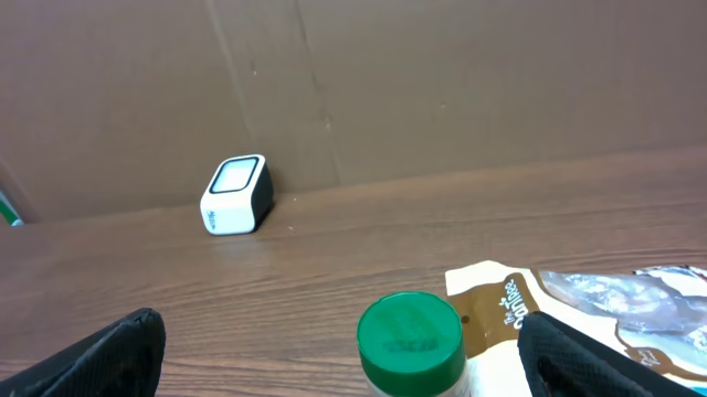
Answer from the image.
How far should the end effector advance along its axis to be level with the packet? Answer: About 12.6 cm
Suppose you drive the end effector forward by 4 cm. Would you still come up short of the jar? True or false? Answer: True
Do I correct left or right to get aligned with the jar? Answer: Right
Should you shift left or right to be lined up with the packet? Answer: Right
